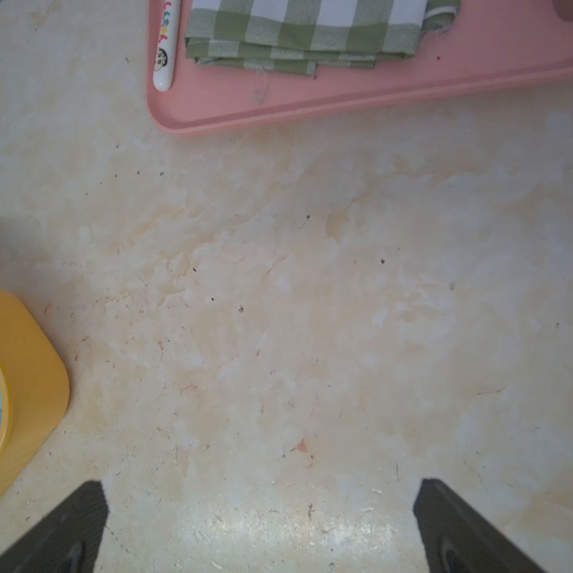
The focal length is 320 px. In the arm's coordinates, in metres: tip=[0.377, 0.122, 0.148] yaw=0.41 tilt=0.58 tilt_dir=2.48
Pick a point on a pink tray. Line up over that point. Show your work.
Pink tray: at (510, 44)
Spot straight below the gripper: (324, 389)
Gap right in the picture ≈ 0.112 m
Gap up in the picture ≈ 0.201 m
Picture right, in the arm's axes = (cos(yaw), sin(yaw)) = (cos(0.41), sin(0.41)) = (0.917, 0.399)
Picture up, in the arm's axes = (-sin(yaw), cos(yaw)) = (-0.399, 0.917)
Move = gap right · picture right + gap up · picture up = 0.112 · (0.917, 0.399) + 0.201 · (-0.399, 0.917) = (0.023, 0.229) m
Target = tip + move = (0.377, 0.122) + (0.023, 0.229) = (0.400, 0.351) m
Distance to move = √(0.023² + 0.229²) = 0.230 m
Lined up before moving (within 0.02 m)? 0.230 ≥ 0.02, so no
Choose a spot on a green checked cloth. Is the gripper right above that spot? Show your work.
Green checked cloth: at (259, 34)
Spot straight below the gripper: (324, 389)
Gap right in the picture ≈ -0.042 m
Gap up in the picture ≈ 0.232 m
Picture right, in the arm's axes = (cos(yaw), sin(yaw)) = (cos(0.41), sin(0.41)) = (0.917, 0.399)
Picture up, in the arm's axes = (-sin(yaw), cos(yaw)) = (-0.399, 0.917)
Move = gap right · picture right + gap up · picture up = -0.042 · (0.917, 0.399) + 0.232 · (-0.399, 0.917) = (-0.131, 0.196) m
Target = tip + move = (0.377, 0.122) + (-0.131, 0.196) = (0.246, 0.318) m
Distance to move = √((-0.131)² + 0.196²) = 0.236 m
Lined up (within 0.02 m)? 0.236 ≥ 0.02, so no
